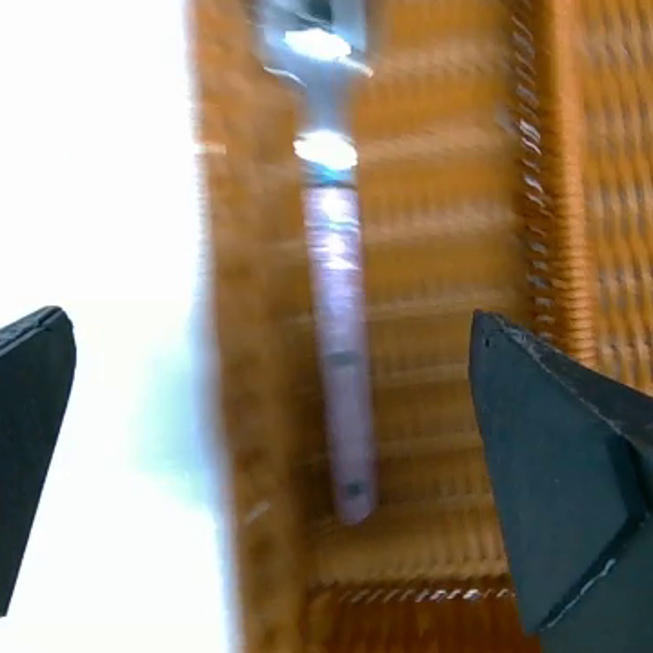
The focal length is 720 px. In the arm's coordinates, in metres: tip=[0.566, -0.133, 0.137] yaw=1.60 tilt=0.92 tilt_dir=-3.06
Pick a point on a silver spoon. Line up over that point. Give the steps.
Silver spoon: at (310, 0)
Spot straight below the gripper: (296, 305)
Offset right in the image ≈ 0.005 m
Offset up in the image ≈ 0.100 m
Image right, in the arm's axes = (cos(yaw), sin(yaw)) = (cos(1.60), sin(1.60)) = (-0.029, 1.000)
Image up, in the arm's axes = (-sin(yaw), cos(yaw)) = (-1.000, -0.029)
Move = offset right * image right + offset up * image up = 0.005 * (-0.029, 1.000) + 0.100 * (-1.000, -0.029) = (-0.100, 0.002) m
New position = tip + move = (0.566, -0.133) + (-0.100, 0.002) = (0.466, -0.131) m
Distance to move = sqrt((-0.100)^2 + 0.002^2) = 0.100 m
Already lined up (within 0.02 m)? 0.100 >= 0.02, so no
